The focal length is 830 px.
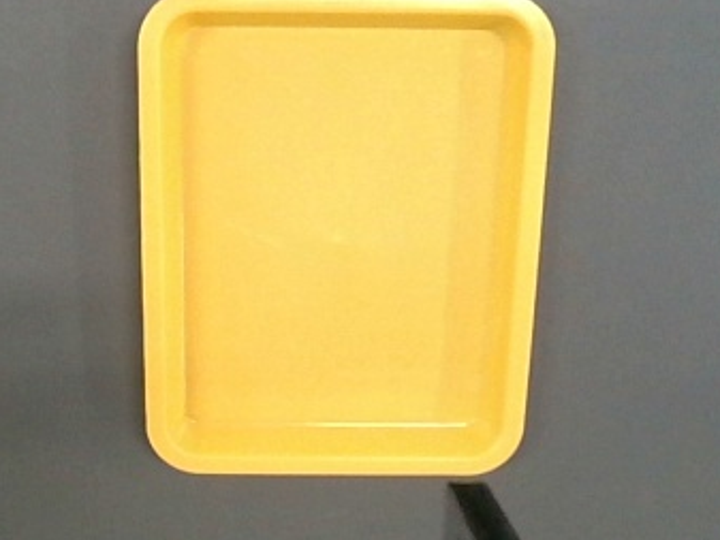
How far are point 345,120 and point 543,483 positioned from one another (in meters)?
0.314

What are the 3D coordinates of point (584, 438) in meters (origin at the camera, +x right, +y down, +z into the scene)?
(0.163, 0.124, 0.649)

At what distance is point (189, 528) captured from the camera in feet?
2.070

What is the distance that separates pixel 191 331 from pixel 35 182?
15.3cm

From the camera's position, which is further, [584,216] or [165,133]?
[584,216]

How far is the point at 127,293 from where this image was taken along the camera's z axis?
57.6 centimetres

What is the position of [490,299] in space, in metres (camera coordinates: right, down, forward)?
(0.089, 0.020, 0.606)

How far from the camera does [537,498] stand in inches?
25.90

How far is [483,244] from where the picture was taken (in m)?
0.597

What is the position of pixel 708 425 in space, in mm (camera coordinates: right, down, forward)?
(253, 114, 659)

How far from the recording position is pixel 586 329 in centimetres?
62.6

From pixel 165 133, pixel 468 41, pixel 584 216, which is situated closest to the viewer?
pixel 165 133

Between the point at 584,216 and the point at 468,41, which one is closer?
the point at 468,41

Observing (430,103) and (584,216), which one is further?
(584,216)

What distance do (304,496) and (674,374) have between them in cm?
28.5

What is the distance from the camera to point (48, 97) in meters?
0.534

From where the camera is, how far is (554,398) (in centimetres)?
63.7

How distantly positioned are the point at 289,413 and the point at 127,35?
0.293 m

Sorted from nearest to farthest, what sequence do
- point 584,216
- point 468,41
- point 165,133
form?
point 165,133, point 468,41, point 584,216

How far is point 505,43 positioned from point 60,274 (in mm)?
344

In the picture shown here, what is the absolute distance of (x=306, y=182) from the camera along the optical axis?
568 mm

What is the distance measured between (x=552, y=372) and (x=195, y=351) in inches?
10.23

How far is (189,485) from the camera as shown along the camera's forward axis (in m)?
0.621
